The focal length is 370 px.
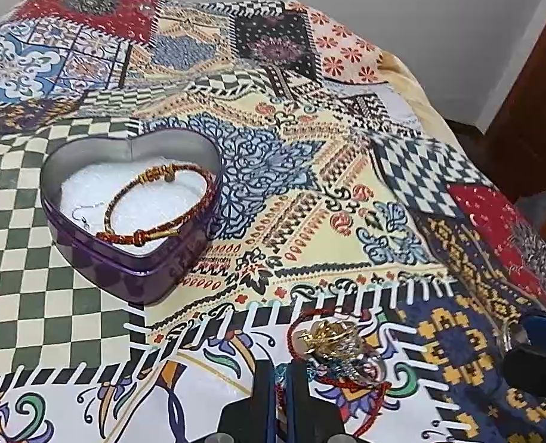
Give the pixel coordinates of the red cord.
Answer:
(280, 393)

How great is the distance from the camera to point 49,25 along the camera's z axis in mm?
397

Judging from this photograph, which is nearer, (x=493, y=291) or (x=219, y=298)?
(x=219, y=298)

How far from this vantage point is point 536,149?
154.1 centimetres

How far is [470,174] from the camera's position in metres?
0.346

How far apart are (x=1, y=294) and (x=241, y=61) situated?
436 millimetres

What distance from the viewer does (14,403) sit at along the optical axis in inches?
4.30

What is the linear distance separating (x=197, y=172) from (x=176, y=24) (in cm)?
52.0

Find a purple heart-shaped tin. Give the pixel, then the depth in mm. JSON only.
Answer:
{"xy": [139, 259], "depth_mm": 145}

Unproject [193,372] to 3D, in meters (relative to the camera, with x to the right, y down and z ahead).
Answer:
(-0.029, 0.053, 0.120)

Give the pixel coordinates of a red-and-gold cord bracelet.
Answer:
[157, 208]

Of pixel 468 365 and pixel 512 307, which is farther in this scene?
pixel 512 307

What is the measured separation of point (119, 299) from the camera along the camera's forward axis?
0.164 metres

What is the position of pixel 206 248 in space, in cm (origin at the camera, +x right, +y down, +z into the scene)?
(-3.5, 1.4, 19.4)

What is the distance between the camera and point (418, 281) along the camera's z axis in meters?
0.175

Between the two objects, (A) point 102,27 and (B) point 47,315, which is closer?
(B) point 47,315

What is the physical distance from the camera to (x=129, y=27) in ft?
1.663

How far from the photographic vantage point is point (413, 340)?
0.484 feet

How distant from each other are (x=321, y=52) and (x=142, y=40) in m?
0.306

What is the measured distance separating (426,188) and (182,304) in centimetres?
22.3
